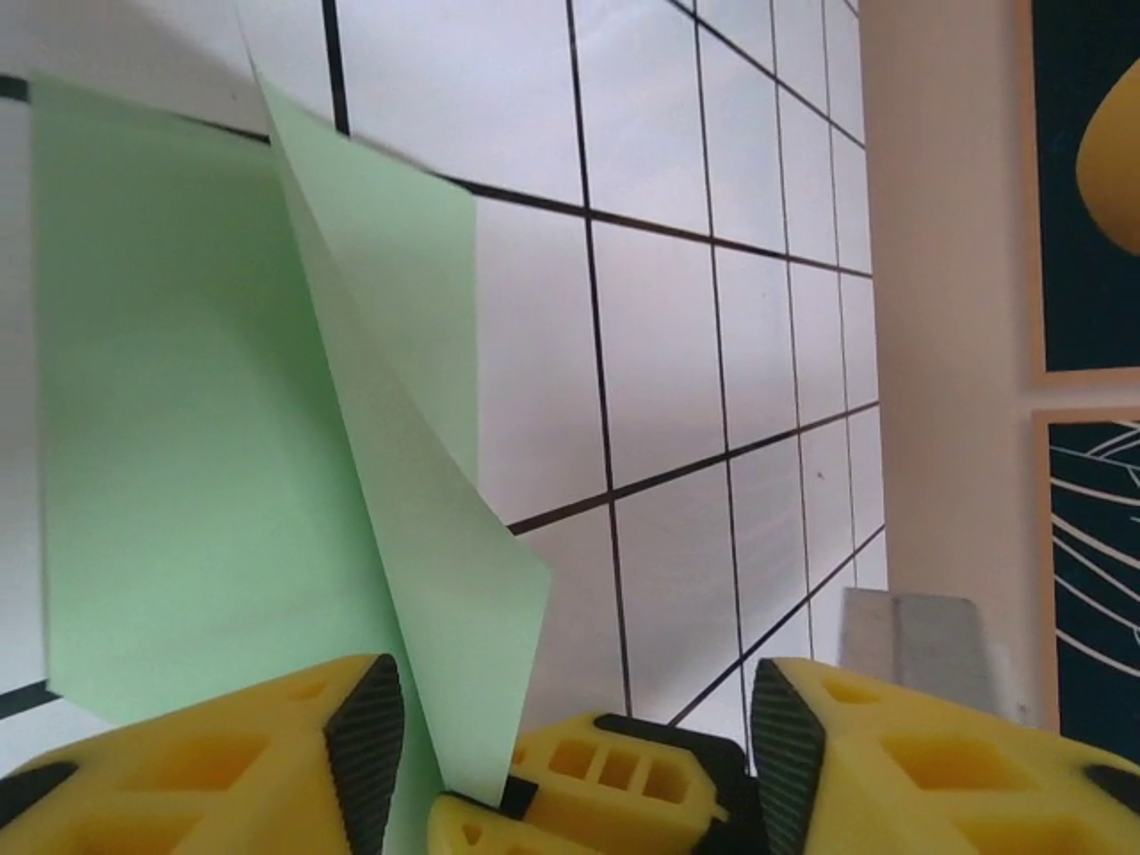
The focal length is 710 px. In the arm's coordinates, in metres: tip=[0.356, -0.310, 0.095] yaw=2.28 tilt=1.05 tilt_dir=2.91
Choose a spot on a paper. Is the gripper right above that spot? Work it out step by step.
Paper: pixel (219, 556)
Where the gripper would land: (237, 617)
Gap right in the image ≈ -0.004 m
Gap up in the image ≈ 0.012 m
Image right, in the arm's axes = (cos(yaw), sin(yaw)) = (cos(2.28), sin(2.28)) = (-0.651, 0.759)
Image up, in the arm's axes = (-sin(yaw), cos(yaw)) = (-0.759, -0.651)
Move = gap right × image right + gap up × image up = -0.004 × (-0.651, 0.759) + 0.012 × (-0.759, -0.651) = (-0.007, -0.011) m
New position = tip + move = (0.356, -0.310) + (-0.007, -0.011) = (0.349, -0.321) m
Distance to move = √((-0.007)² + (-0.011)²) = 0.013 m
Lined up (within 0.02 m)? 0.013 < 0.02, so yes
